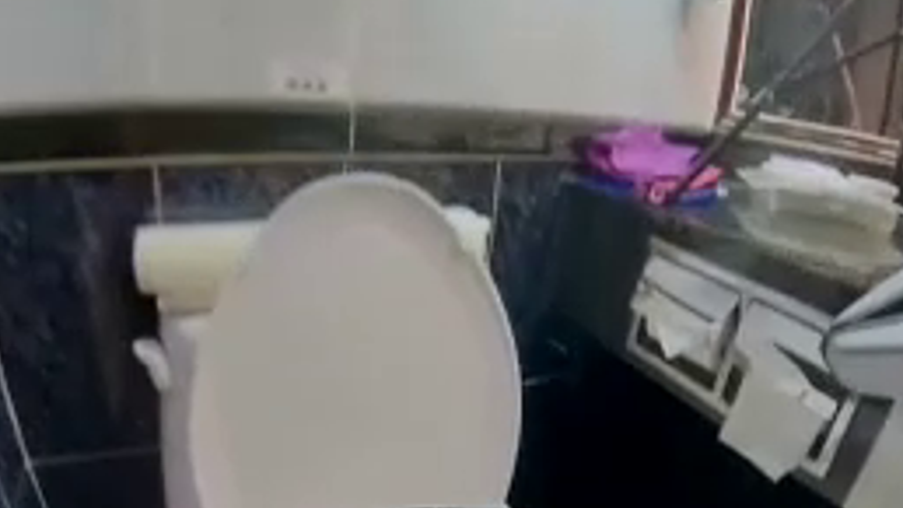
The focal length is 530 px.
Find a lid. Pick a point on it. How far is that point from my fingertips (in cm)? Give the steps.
Where the fingertips would meet: at (465, 486), depth ~ 11.0 cm
Lid: at (355, 366), depth ~ 51.4 cm
Ahead = object depth - fingertip depth = 51.4 - 11.0 = 40.4 cm
Right of the fingertips ~ -8.2 cm
Down from the fingertips ~ 6.9 cm
Straight-line distance = sqrt(ahead**2 + right**2 + down**2) = sqrt(40.4**2 + (-8.2)**2 + 6.9**2) = 41.8 cm
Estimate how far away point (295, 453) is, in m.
0.49
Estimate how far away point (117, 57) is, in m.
0.52
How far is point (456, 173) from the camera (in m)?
0.74
